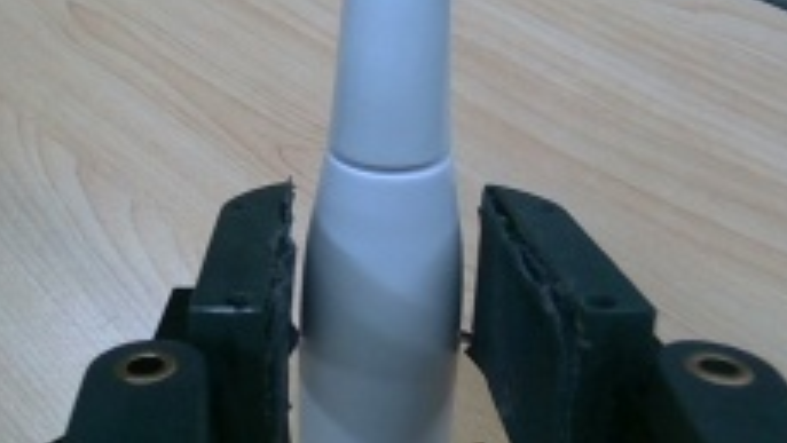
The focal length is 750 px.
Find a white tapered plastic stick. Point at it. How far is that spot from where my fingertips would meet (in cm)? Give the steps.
Where the fingertips would meet: at (380, 242), depth ≈ 11.2 cm
White tapered plastic stick: at (379, 266), depth ≈ 8.6 cm
Ahead = object depth - fingertip depth = 8.6 - 11.2 = -2.6 cm
Right of the fingertips ≈ -0.2 cm
Down from the fingertips ≈ 0.1 cm
Straight-line distance = √(ahead² + right² + down²) = √((-2.6)² + (-0.2)² + 0.1²) = 2.6 cm
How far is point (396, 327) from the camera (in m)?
0.088
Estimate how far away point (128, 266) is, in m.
0.247
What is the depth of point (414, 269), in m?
0.086
